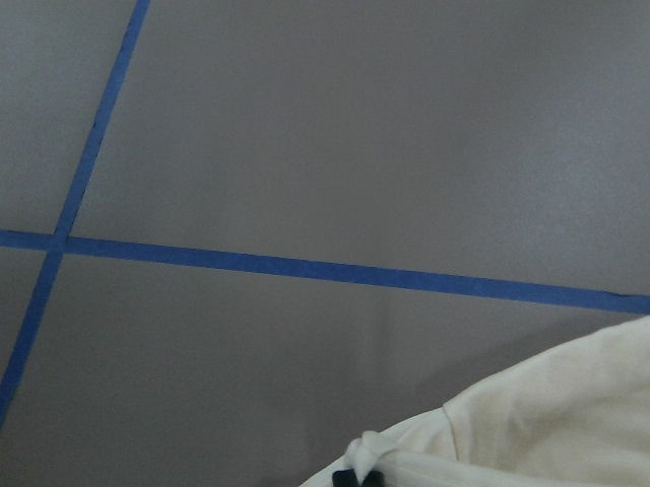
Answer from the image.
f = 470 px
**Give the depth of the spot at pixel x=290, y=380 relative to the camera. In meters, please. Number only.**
0.234

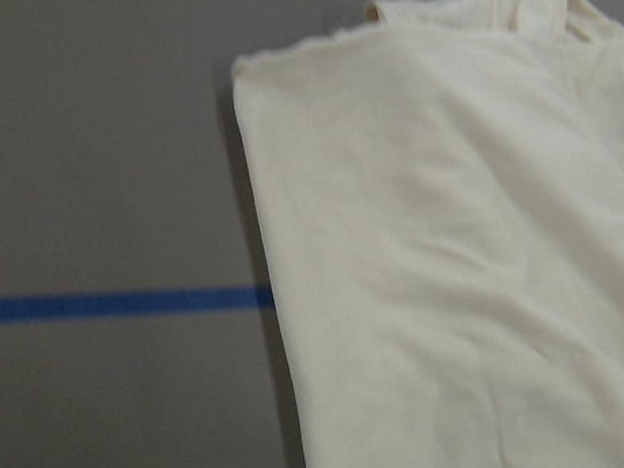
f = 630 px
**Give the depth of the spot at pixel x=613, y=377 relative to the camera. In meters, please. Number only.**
0.258

